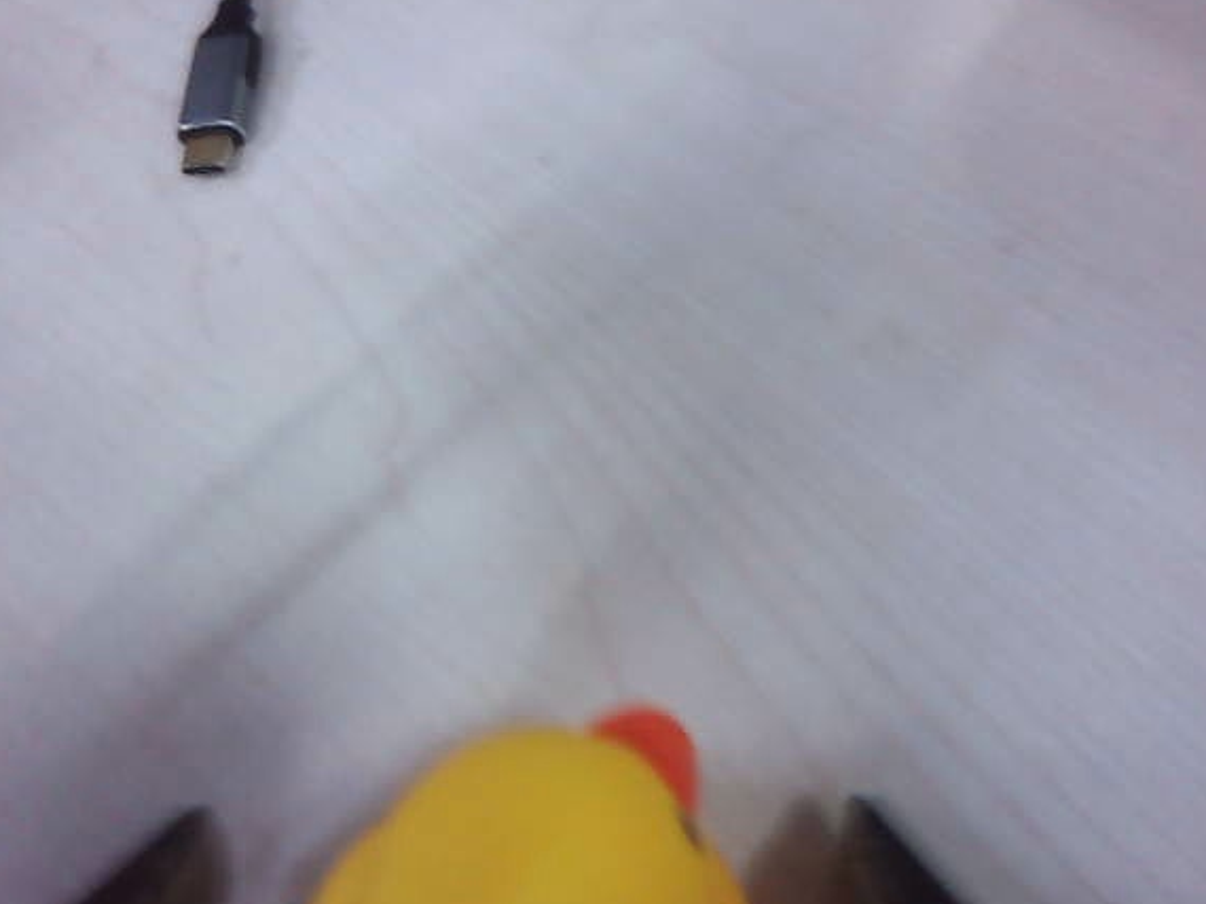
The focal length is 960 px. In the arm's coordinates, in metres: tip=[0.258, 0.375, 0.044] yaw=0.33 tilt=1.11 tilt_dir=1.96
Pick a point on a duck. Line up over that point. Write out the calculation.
Duck: pixel (546, 835)
Spot straight below the gripper: (540, 816)
Error right in the picture ≈ 0.005 m
Error up in the picture ≈ -0.005 m
Picture right, in the arm's axes = (cos(yaw), sin(yaw)) = (cos(0.33), sin(0.33)) = (0.946, 0.324)
Picture up, in the arm's axes = (-sin(yaw), cos(yaw)) = (-0.324, 0.946)
Move = error right * picture right + error up * picture up = 0.005 * (0.946, 0.324) + (-0.005) * (-0.324, 0.946) = (0.006, -0.003) m
Target = tip + move = (0.258, 0.375) + (0.006, -0.003) = (0.264, 0.372) m
Distance to move = sqrt(0.006^2 + (-0.003)^2) = 0.007 m
Lined up before moving (within 0.02 m)? 0.007 < 0.02, so yes
